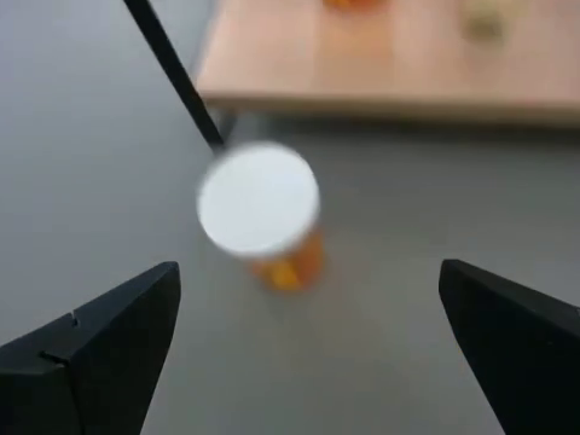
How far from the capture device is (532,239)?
0.201 m

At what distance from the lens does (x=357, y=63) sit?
0.198 meters

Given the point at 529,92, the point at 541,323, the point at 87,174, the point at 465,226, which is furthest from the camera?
the point at 87,174

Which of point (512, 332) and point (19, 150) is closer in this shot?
point (512, 332)

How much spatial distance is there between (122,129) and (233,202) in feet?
0.538

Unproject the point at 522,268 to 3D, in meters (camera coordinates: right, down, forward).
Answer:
(0.114, 0.025, 0.195)

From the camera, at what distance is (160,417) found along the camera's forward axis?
7.36 inches

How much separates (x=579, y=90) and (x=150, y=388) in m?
0.204

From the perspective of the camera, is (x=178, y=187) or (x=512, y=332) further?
(x=178, y=187)

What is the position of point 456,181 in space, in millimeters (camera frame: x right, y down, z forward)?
(92, -20, 220)

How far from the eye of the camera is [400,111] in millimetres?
190

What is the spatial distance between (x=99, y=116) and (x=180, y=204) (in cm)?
10.2

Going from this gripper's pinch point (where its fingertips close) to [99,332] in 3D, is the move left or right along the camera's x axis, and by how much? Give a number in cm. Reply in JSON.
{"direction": "left", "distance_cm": 4.1}

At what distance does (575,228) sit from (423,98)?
104 mm

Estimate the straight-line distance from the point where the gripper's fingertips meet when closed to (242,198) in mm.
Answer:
50

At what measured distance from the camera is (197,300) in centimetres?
21.0

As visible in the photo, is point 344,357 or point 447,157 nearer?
point 344,357

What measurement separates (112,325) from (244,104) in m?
0.155

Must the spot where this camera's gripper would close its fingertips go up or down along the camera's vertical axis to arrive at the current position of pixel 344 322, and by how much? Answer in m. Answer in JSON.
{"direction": "down", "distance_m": 0.033}

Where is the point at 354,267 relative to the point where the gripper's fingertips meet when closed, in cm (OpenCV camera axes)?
(2.5, 0.8, 9.7)

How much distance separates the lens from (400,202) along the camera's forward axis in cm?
21.9

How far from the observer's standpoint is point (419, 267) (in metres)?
0.202

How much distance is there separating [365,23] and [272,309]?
0.158 meters

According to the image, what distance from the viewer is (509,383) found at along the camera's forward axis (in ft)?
0.276

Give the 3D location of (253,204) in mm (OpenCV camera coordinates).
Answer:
(-13, -5, 142)

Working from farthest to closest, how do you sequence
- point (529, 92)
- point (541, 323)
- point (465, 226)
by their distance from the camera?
point (465, 226), point (529, 92), point (541, 323)

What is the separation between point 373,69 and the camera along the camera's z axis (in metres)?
0.195
